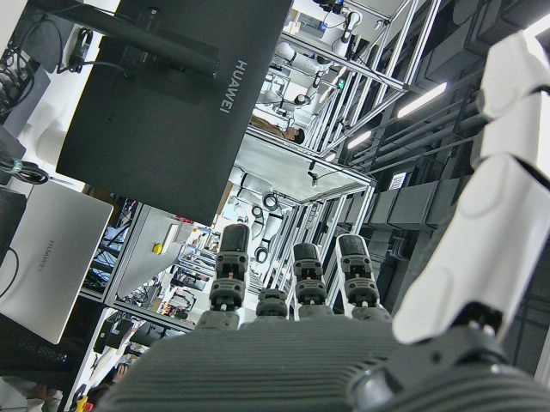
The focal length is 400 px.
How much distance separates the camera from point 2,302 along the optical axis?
876mm

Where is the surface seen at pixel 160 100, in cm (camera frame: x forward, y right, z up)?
(74.9, -21.8, 20.3)

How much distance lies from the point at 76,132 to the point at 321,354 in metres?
0.781

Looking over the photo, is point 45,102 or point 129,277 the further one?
point 129,277

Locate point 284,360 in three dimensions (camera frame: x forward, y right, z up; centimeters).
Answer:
(9.8, 0.2, -3.7)

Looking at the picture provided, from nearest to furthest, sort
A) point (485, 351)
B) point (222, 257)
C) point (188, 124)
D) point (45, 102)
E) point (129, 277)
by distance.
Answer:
point (485, 351) < point (222, 257) < point (188, 124) < point (45, 102) < point (129, 277)

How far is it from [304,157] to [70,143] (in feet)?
5.773

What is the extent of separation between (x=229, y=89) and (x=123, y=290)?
6.211 ft

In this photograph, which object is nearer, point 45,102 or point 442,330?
point 442,330

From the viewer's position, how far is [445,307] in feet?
0.289

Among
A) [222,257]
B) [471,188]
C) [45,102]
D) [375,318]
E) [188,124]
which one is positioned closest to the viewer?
[471,188]

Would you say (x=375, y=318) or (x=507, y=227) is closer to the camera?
(x=507, y=227)

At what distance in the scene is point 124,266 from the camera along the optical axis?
7.061ft

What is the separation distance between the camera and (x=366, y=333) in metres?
0.106

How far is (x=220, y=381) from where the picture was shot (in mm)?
94

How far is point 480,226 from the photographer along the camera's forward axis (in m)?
0.091

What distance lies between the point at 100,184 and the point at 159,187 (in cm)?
11.2

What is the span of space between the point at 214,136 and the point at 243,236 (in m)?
0.549

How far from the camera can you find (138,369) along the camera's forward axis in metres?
0.097

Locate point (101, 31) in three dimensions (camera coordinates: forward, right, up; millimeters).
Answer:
(671, -294, 300)

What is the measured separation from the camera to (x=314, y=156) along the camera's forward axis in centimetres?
236.5

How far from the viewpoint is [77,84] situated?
36.94 inches

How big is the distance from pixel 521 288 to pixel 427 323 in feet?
0.074
